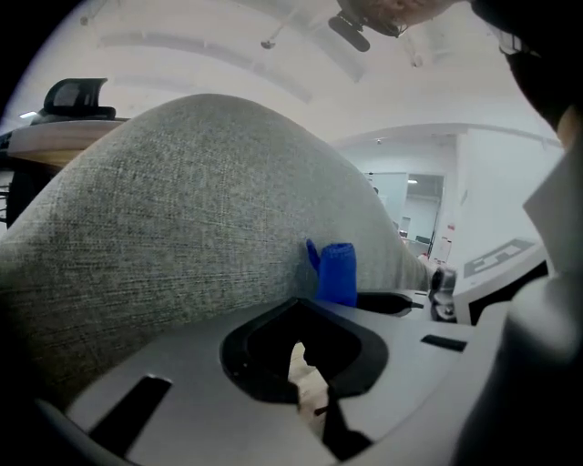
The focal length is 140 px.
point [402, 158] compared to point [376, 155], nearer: point [402, 158]
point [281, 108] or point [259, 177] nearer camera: point [259, 177]
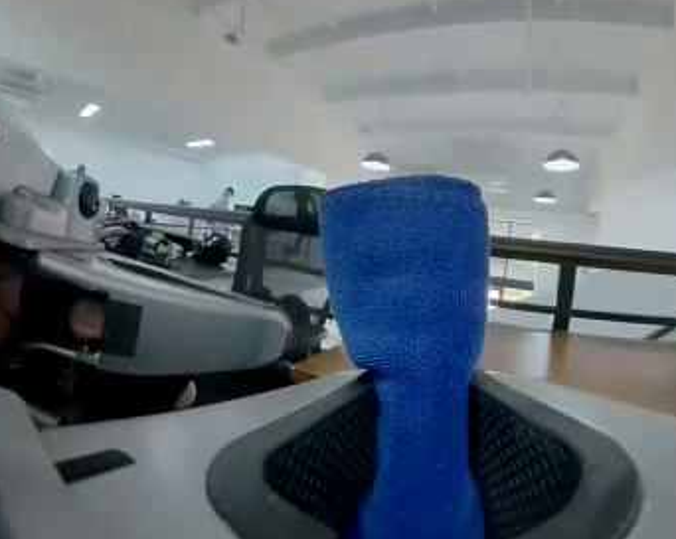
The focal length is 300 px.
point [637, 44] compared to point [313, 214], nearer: point [313, 214]
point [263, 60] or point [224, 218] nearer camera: point [224, 218]
